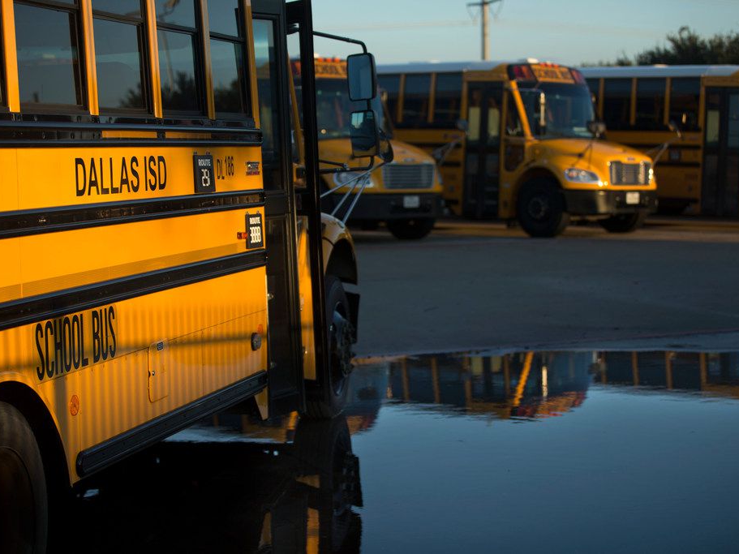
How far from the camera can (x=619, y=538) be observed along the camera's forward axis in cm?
514

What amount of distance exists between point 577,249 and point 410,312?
266 inches

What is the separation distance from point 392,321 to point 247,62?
5.45m

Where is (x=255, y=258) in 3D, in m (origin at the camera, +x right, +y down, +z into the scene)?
(-0.54, -0.09, 6.39)

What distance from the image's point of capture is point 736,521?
5.35 metres

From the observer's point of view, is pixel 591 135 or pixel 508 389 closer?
pixel 508 389

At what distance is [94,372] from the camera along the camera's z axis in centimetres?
477

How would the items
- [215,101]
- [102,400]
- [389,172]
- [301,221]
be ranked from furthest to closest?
[389,172], [301,221], [215,101], [102,400]

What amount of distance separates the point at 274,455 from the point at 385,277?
8.27 metres

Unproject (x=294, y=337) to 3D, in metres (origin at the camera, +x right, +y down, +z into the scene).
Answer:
(-0.38, 0.31, 6.86)

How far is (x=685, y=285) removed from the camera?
44.8 ft

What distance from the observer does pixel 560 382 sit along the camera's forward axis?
8.65 metres

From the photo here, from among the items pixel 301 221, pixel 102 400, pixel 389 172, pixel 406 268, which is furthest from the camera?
pixel 389 172

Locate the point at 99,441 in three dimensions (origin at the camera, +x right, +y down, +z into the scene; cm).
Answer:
(-97, 59, 484)

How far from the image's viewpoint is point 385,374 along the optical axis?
916 cm

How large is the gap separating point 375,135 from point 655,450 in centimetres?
221

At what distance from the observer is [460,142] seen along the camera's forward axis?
2238 centimetres

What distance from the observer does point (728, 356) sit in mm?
9511

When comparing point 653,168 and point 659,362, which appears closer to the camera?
point 659,362

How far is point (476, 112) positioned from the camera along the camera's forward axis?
22.1 meters

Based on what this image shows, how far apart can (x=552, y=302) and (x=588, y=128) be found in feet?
28.9

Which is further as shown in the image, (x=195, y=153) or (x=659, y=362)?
(x=659, y=362)

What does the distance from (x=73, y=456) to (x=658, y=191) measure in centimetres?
2034
